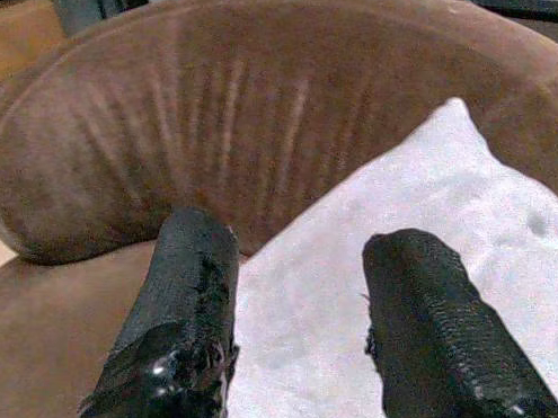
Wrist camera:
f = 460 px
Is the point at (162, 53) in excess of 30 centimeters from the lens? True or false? True.
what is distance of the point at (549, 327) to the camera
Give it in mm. About 217 millimeters.
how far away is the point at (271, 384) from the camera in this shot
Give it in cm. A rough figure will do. About 30 centimeters.
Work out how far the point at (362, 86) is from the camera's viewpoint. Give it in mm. About 521 millimeters.
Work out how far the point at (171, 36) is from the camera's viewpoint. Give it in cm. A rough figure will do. About 64 centimeters.
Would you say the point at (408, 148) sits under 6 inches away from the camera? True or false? False.
